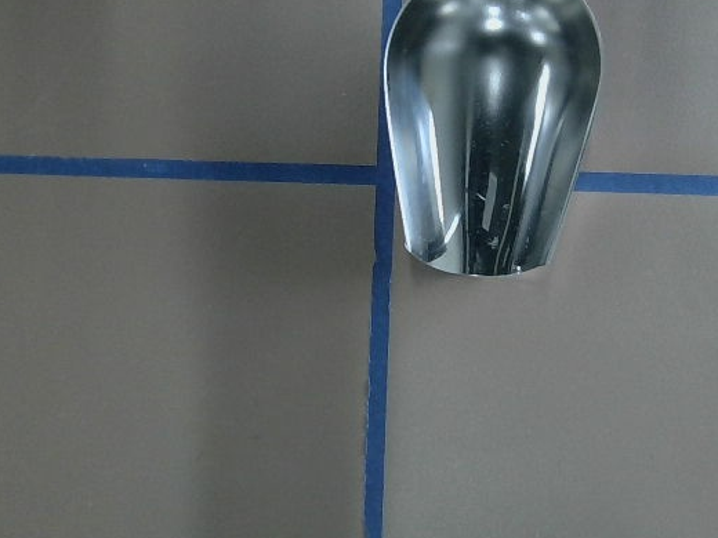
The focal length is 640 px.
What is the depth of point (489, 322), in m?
0.33
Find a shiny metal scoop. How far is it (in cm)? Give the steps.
Location: (492, 71)
Opposite edges: (385, 80), (598, 80)
Apparent size = 598 - 385 = 213 px
Real size ≈ 9.5 cm
Distance = focal length * real size / apparent size = 640 * 9.5 / 213 = 28.5 cm
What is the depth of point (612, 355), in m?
0.32
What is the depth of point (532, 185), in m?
0.29
